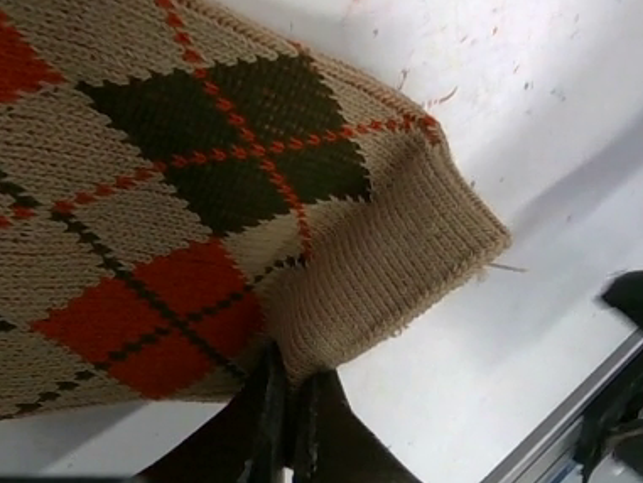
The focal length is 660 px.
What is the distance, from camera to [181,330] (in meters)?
0.13

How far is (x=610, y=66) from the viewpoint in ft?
0.76

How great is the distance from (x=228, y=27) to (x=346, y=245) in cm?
4.7

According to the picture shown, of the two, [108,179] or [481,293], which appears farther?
[481,293]

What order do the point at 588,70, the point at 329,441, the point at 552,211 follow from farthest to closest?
the point at 552,211 > the point at 588,70 > the point at 329,441

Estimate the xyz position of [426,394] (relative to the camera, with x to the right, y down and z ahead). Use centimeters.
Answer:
(3.9, 5.7, 24.2)

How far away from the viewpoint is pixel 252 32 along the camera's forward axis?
4.24 inches

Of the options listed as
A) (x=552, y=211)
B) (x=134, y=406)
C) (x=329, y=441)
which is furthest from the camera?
(x=552, y=211)

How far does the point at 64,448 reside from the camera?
0.438 feet

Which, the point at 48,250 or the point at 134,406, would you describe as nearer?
the point at 48,250

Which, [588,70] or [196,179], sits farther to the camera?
[588,70]

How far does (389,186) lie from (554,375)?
24.6cm

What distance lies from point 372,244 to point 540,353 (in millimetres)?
209

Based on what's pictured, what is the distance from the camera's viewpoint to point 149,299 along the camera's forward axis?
0.12 metres

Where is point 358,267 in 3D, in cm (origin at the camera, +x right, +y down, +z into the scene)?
(0.7, 0.5, 13.0)

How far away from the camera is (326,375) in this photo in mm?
124

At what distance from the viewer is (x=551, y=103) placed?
0.704 feet

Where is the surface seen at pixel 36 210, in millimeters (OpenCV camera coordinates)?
(-43, -5, 100)

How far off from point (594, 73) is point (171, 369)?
0.578 feet

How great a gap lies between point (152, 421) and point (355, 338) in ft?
0.18

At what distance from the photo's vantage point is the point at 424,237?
0.416ft

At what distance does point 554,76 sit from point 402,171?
0.10 m

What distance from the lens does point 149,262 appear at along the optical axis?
116 millimetres
